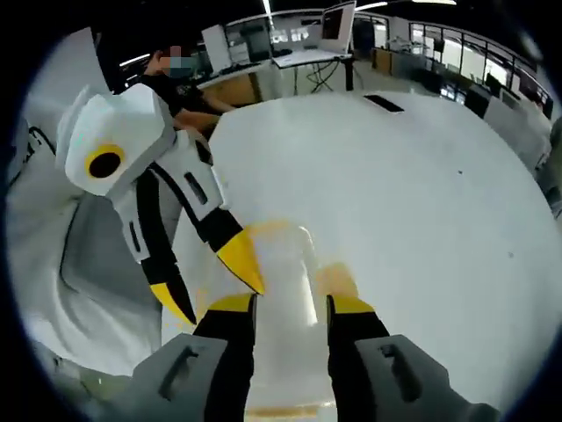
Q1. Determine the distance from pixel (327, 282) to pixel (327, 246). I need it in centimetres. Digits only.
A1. 4.8

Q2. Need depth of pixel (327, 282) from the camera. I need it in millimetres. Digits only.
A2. 207

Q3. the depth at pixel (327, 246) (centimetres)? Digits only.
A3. 23.4

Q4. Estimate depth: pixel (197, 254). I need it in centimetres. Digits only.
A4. 25.8

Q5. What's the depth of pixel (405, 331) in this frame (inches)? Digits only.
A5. 5.9

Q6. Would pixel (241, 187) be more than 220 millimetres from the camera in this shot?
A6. yes

